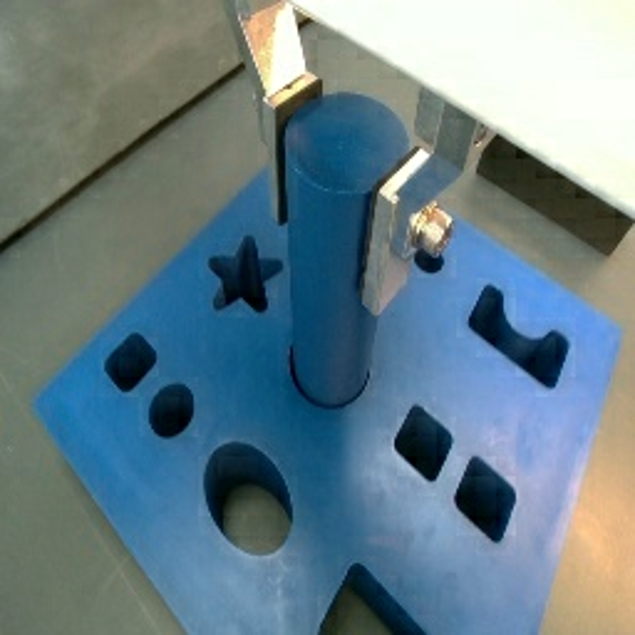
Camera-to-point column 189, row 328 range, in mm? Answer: Around 210 millimetres
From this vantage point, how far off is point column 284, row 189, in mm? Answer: Around 143 millimetres
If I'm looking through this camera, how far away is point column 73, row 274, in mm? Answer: Around 287 millimetres
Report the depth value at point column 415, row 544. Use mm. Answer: Around 165 millimetres
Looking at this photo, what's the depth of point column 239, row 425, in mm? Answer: Around 186 millimetres
